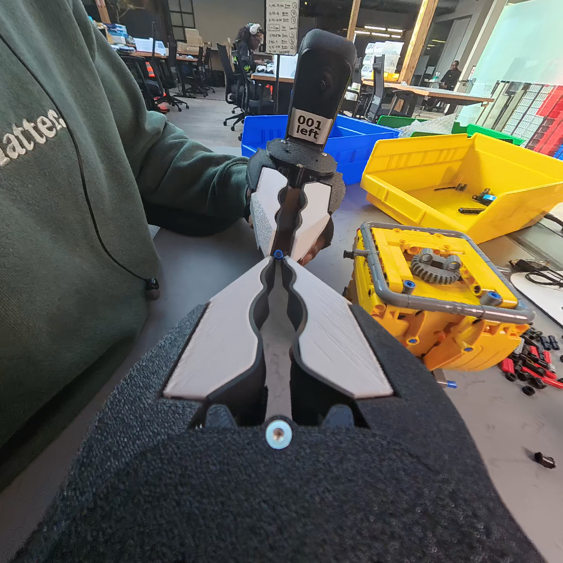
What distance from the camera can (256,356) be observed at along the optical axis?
0.07m

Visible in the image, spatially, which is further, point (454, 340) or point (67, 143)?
point (67, 143)

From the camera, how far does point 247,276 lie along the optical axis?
4.45 inches

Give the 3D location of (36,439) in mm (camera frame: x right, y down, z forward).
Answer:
(-160, 103, 154)

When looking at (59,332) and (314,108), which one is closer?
(59,332)

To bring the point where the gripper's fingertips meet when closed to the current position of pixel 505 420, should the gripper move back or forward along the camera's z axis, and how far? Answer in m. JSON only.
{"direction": "forward", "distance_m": 0.034}

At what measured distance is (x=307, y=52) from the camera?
17.6 centimetres

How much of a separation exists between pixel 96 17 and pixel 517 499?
24.492ft

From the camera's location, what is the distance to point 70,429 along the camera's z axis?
6.40 inches

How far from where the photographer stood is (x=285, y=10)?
5.436 ft

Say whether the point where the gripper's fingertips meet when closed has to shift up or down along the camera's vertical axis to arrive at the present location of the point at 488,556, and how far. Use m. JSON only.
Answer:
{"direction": "down", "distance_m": 0.058}

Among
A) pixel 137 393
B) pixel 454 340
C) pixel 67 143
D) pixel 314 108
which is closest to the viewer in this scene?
pixel 137 393

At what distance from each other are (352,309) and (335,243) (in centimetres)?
28.0

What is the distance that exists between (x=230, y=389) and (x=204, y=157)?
33.8cm

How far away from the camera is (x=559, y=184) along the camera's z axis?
0.32 metres

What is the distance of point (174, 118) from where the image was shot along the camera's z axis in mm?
3888

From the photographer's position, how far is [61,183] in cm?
17.2

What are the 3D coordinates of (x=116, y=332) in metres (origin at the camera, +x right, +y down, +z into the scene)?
(-0.145, 0.045, 0.208)

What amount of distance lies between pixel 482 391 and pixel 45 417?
33.5cm

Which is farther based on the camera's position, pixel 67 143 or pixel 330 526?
pixel 67 143

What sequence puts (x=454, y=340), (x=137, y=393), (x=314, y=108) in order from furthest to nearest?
(x=314, y=108) > (x=454, y=340) > (x=137, y=393)

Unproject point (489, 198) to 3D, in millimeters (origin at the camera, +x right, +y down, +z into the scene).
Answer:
(423, -170, 481)

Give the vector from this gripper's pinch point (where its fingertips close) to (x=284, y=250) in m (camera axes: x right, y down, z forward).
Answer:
(0.003, -0.021, 0.117)

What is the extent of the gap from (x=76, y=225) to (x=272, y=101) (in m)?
3.35

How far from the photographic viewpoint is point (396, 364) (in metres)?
0.07

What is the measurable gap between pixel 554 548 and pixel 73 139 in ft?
1.36

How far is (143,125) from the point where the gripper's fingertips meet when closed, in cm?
30.4
